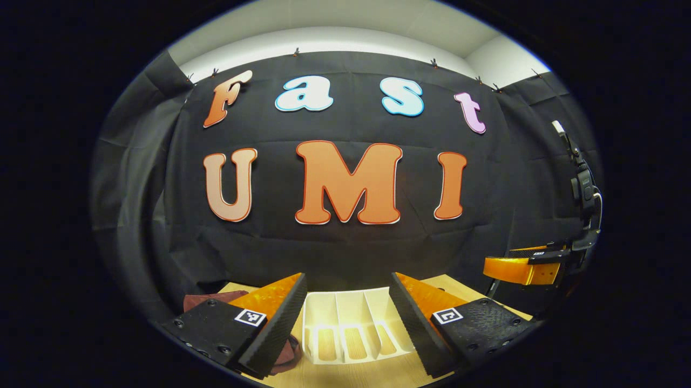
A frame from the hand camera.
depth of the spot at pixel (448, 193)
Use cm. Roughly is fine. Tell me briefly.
Roughly 43 cm.
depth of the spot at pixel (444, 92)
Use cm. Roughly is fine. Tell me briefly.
Roughly 41 cm.
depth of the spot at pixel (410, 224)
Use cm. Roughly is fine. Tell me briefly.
Roughly 43 cm.
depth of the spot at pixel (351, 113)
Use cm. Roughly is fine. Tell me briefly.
Roughly 38 cm.
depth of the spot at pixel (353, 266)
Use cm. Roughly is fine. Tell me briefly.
Roughly 43 cm.
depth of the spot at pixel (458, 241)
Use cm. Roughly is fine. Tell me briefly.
Roughly 46 cm.
